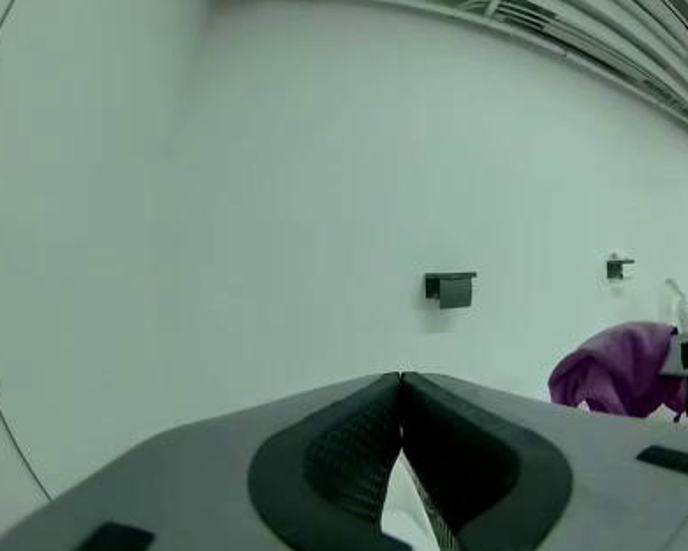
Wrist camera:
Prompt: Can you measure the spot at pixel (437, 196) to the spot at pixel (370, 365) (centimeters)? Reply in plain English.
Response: It's about 74.6 cm.

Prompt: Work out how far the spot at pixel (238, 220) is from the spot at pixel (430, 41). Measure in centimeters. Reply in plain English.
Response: 130.8 cm

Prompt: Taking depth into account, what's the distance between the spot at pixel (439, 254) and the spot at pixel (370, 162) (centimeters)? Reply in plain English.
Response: approx 47.4 cm

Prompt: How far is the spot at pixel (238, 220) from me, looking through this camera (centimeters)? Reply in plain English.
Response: 100.4 cm or so.

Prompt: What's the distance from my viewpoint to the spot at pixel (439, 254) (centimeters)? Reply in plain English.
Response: Roughly 103.4 cm.

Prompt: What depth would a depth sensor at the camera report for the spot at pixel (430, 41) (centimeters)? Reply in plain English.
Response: That's 103.3 cm.

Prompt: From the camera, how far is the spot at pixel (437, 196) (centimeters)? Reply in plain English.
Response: About 103.2 cm from the camera.

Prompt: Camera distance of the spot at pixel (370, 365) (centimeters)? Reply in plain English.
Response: Close to 102.7 cm.

